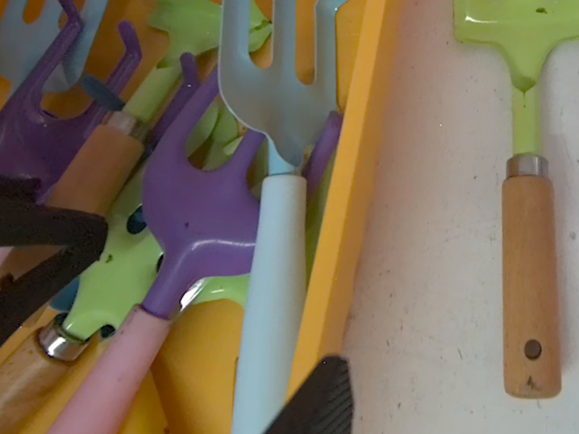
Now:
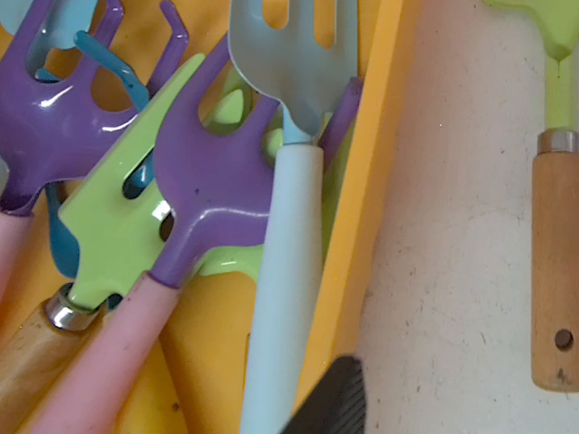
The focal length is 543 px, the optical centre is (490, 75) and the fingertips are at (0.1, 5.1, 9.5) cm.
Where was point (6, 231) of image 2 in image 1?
[4, 266]
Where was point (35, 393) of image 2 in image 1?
[18, 420]
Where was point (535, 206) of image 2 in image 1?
[505, 227]
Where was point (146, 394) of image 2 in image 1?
[138, 419]
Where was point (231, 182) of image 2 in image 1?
[220, 214]
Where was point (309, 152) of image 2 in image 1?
[293, 182]
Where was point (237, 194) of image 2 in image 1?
[226, 225]
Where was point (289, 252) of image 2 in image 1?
[275, 277]
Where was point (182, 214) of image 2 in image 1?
[173, 247]
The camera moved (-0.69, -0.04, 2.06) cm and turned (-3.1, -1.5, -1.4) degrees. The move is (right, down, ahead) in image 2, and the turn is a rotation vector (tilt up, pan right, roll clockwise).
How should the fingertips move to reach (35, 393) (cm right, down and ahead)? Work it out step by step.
Same point in image 1: (18, 420)
Lens distortion: small, but non-square pixels can throw off triangulation
Depth ≈ 22.7 cm
Right of the camera ≈ -19.1 cm
Down from the camera ≈ 12.4 cm
From the fingertips = (right, down, depth) − fingertips = (-19.1, 12.4, 22.7) − (0.1, 5.1, 9.5) = (-19.2, 7.3, 13.2) cm
Between the fingers? no
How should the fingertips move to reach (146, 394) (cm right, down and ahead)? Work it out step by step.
Same point in image 1: (138, 419)
Lens distortion: small
Without the rotation = (138, 419) rotated by (3.1, 1.5, 1.4) degrees = (161, 366)
Disparity in y = 366 − 394 = -28 px
Pixels from centre = 366 − 75 = 291 px
Depth = (focal length × move down − pixels from centre × move ahead) / disparity = (543 × (-0.04) − 291 × 2.06) / (-28) = (-21.72 − 599.46) / (-28) = -621.18 / (-28) = 22.2 cm
Right of the camera ≈ -14.1 cm
Down from the camera ≈ 12.2 cm
From the fingertips = (right, down, depth) − fingertips = (-14.1, 12.2, 22.2) − (0.1, 5.1, 9.5) = (-14.2, 7.1, 12.7) cm
Between the fingers? no
